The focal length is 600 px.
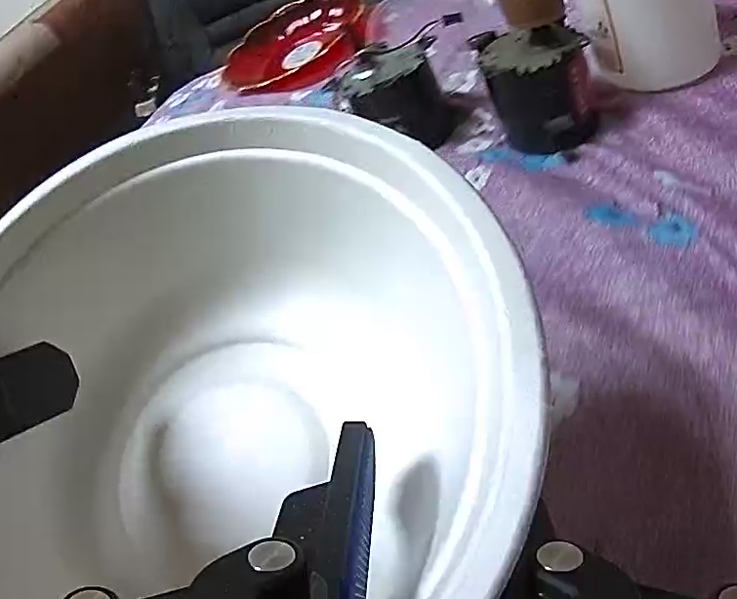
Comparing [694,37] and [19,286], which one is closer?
[19,286]

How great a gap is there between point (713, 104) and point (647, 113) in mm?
39

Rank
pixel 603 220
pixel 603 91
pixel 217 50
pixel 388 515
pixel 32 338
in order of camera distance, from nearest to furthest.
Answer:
pixel 388 515, pixel 32 338, pixel 603 220, pixel 603 91, pixel 217 50

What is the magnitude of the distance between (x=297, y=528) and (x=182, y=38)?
1.650 metres

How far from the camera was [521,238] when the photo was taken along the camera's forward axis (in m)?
0.273

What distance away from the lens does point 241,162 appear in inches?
5.85

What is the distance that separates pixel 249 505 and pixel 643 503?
0.122m

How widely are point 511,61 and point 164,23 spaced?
4.879ft

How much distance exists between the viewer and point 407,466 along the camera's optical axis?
130 millimetres

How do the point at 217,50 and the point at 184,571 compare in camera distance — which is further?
the point at 217,50

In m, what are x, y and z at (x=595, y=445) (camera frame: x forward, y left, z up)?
(0.193, -0.078, -0.051)

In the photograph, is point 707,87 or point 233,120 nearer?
point 233,120

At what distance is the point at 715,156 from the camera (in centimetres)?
25.1

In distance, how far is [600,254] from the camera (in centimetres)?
24.6

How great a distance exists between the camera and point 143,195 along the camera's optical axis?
154mm

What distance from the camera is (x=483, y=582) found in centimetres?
7.1

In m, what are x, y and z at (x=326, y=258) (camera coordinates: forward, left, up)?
(0.150, 0.011, 0.010)

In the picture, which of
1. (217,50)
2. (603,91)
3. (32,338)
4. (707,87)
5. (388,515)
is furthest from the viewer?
(217,50)

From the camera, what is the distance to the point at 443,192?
4.53 inches

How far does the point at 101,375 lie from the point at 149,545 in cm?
5.1

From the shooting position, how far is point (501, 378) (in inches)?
3.55

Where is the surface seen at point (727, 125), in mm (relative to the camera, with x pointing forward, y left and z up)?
(262, -186, 90)

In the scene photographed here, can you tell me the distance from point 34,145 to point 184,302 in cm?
145.9
